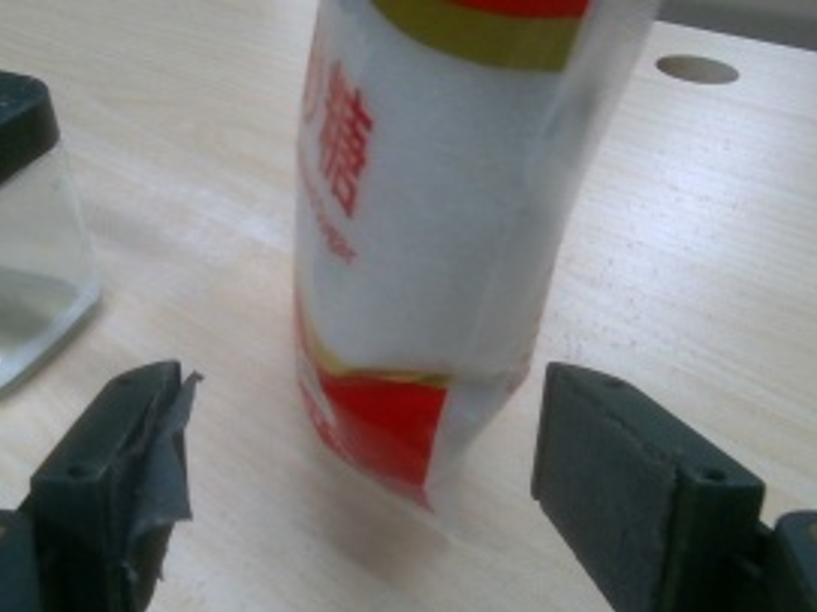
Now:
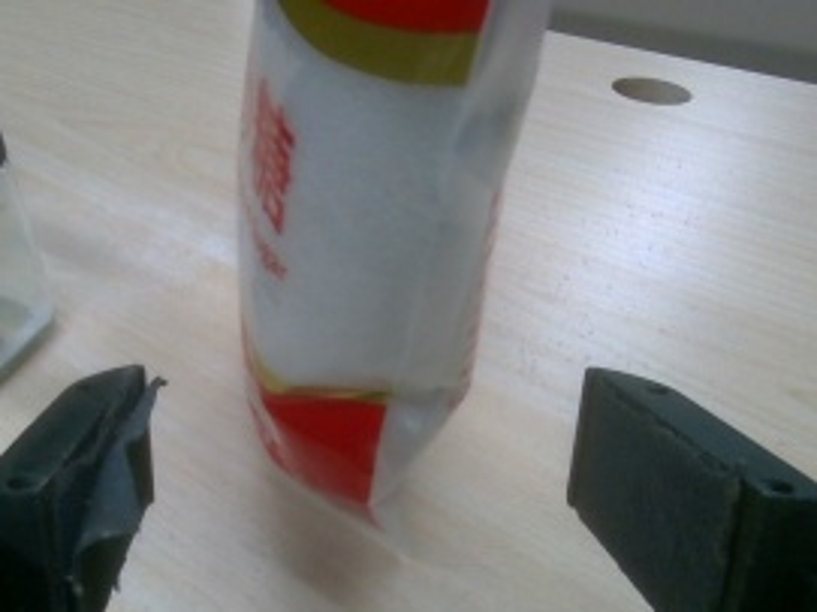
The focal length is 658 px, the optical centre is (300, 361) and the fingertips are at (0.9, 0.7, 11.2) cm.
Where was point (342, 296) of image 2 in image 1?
[412, 281]
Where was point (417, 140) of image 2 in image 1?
[505, 125]
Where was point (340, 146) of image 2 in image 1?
[423, 130]
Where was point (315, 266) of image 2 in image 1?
[385, 251]
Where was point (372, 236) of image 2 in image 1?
[449, 221]
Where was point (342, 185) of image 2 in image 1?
[421, 170]
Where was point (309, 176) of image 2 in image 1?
[386, 160]
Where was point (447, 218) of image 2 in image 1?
[529, 205]
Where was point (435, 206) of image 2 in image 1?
[518, 192]
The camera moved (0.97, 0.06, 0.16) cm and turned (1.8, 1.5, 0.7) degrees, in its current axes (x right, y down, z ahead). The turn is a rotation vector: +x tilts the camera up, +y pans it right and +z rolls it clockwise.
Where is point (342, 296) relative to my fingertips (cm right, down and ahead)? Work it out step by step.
Match in image 1: (412, 281)
Lens distortion: small
Without the rotation = (412, 281) rotated by (-1.8, -1.5, -0.7) degrees = (393, 301)
Disparity in x = 393 - 342 = 51 px
Pixels from centre = 393 - 300 = 93 px
Depth = (focal length * move right - pixels from centre * move ahead) / disparity = (658 * 0.97 - 93 * 0.16) / 51 = (638.26 - 14.88) / 51 = 623.38 / 51 = 12.2 cm
Right of the camera = (x - centre x) * depth / focal length = (342 - 300) * 12.2 / 658 = 0.8 cm
Down from the camera = (y - centre y) * depth / focal length = (296 - 361) * 12.2 / 658 = -1.2 cm
Offset = (right, down, depth) - fingertips = (0.8, -1.2, 12.2) - (0.9, 0.7, 11.2) = (-0.1, -1.9, 1.0) cm
Would closing now pinch that exact spot? maybe
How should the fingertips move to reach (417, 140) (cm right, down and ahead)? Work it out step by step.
Match in image 1: (505, 125)
Lens distortion: small
Without the rotation = (505, 125) rotated by (-1.8, -1.5, -0.7) degrees = (481, 147)
Disparity in x = 481 - 417 = 64 px
Pixels from centre = 481 - 300 = 181 px
Depth = (focal length * move right - pixels from centre * move ahead) / disparity = (658 * 0.97 - 181 * 0.16) / 64 = (638.26 - 28.96) / 64 = 609.3 / 64 = 9.5 cm
Right of the camera = (x - centre x) * depth / focal length = (417 - 300) * 9.5 / 658 = 1.7 cm
Down from the camera = (y - centre y) * depth / focal length = (140 - 361) * 9.5 / 658 = -3.2 cm
Offset = (right, down, depth) - fingertips = (1.7, -3.2, 9.5) - (0.9, 0.7, 11.2) = (0.8, -3.9, -1.7) cm
Would closing now pinch that exact spot? no
